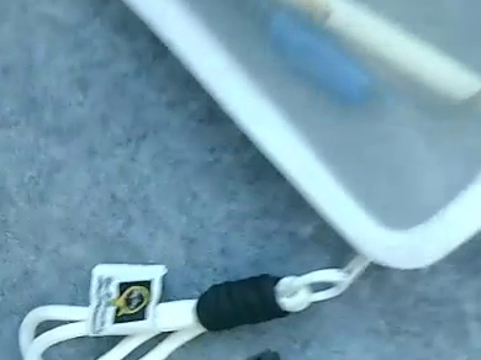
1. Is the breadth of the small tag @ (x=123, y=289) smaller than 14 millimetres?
nope
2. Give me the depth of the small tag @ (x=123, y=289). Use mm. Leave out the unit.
211
